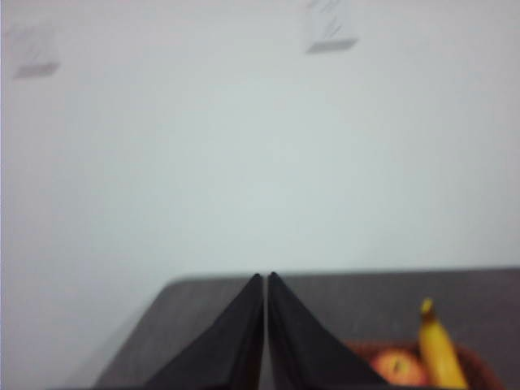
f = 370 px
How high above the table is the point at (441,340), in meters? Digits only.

0.084

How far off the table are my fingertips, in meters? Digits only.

0.293

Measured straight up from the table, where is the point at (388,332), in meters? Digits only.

0.000

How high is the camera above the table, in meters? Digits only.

0.351

